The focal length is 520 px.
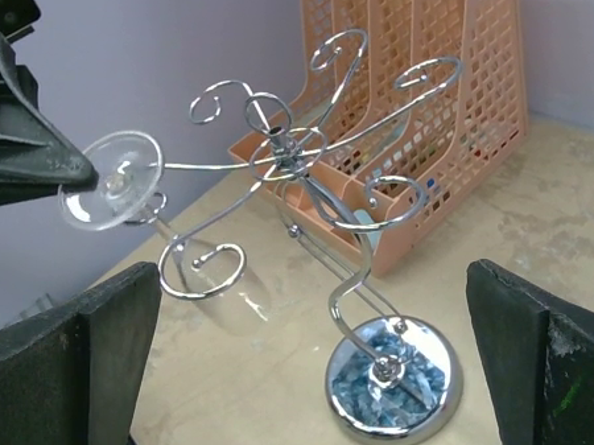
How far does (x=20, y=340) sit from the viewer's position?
9.1cm

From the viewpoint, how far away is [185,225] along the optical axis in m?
0.900

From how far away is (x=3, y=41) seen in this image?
0.335 metres

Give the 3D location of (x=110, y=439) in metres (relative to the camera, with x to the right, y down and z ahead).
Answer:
(-0.041, 0.048, 0.115)

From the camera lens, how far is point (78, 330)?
10.1cm

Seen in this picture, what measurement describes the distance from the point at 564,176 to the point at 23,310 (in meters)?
0.863

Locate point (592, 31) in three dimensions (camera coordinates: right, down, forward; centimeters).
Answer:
(38.0, -24.6, 64.4)

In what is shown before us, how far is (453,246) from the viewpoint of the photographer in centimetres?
65.6

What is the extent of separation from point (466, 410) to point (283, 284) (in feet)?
0.975

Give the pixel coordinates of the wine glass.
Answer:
(114, 184)

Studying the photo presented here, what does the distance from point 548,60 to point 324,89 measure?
0.357 metres

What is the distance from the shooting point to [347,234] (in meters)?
0.698

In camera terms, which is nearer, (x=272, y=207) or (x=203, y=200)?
(x=272, y=207)

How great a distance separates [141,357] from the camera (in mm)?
136

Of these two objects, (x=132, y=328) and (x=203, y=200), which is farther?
(x=203, y=200)

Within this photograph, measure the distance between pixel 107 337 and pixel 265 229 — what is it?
0.696 m

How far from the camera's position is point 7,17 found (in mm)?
364

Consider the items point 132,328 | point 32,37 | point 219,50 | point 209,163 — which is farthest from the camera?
point 209,163
